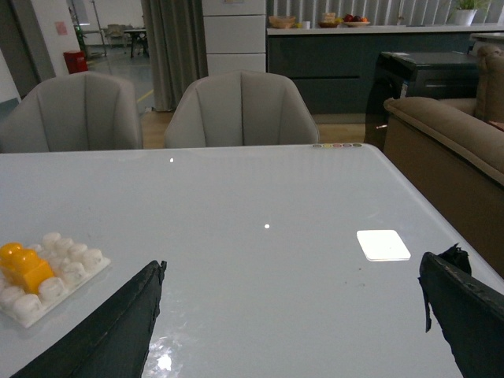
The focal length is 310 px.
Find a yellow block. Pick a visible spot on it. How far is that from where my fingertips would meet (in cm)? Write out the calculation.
Where the fingertips would meet: at (277, 263), depth ≈ 10.0 cm
Yellow block: at (24, 268), depth ≈ 40.0 cm
Forward = object depth - fingertip depth = 40.0 - 10.0 = 30.0 cm
Right of the fingertips ≈ -30.1 cm
Down from the fingertips ≈ 7.5 cm
Total distance = sqrt(forward^2 + right^2 + down^2) = sqrt(30.0^2 + (-30.1)^2 + 7.5^2) = 43.2 cm
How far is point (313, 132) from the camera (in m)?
0.948
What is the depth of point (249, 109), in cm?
100.6
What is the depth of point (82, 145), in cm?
104.3
